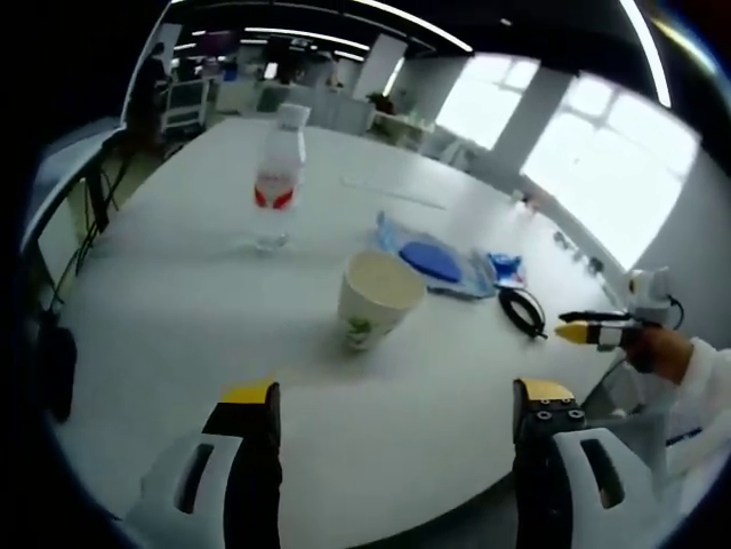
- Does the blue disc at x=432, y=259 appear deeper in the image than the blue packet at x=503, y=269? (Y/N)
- N
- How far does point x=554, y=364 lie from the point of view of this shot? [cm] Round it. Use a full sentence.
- From the viewpoint of this photo, point x=554, y=364 is 34 centimetres away.
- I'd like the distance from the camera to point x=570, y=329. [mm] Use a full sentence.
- The distance from the camera to point x=570, y=329 is 247 millimetres.
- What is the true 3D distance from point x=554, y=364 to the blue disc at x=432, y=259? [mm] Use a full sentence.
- The actual distance between point x=554, y=364 and the blue disc at x=432, y=259 is close to 294 millimetres.
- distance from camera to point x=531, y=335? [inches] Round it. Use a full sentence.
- The estimated depth of point x=531, y=335 from the camera is 15 inches.
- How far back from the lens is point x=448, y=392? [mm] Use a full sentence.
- The depth of point x=448, y=392 is 236 millimetres.
